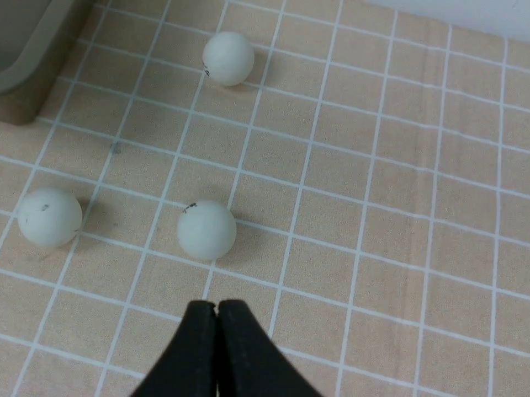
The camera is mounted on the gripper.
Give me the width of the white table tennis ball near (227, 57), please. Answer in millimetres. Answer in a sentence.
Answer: To grasp the white table tennis ball near (227, 57), the gripper must open about 39 mm.
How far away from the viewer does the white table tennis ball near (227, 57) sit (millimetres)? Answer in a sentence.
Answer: The picture puts the white table tennis ball near (227, 57) at a depth of 374 mm.
